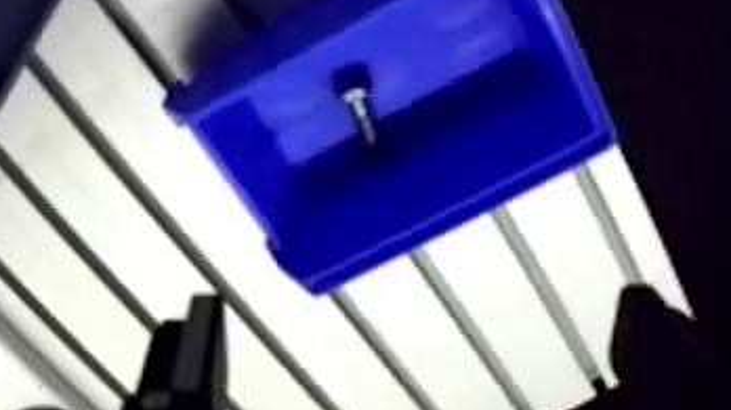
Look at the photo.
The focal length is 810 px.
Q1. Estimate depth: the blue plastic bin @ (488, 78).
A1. Roughly 0.392 m.

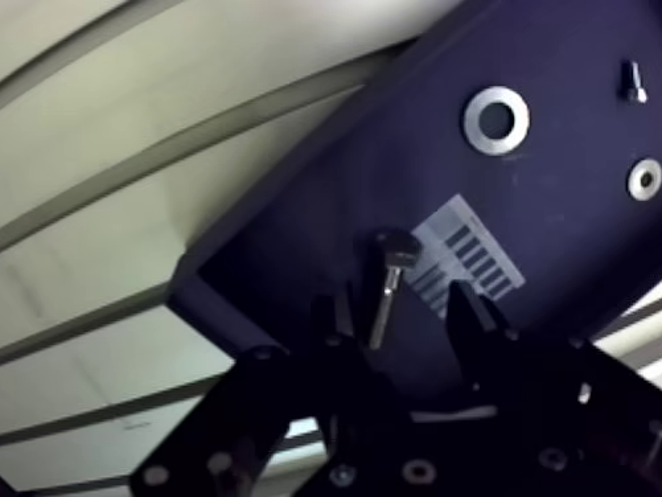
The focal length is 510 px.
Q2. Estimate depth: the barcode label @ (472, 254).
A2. Roughly 0.185 m.

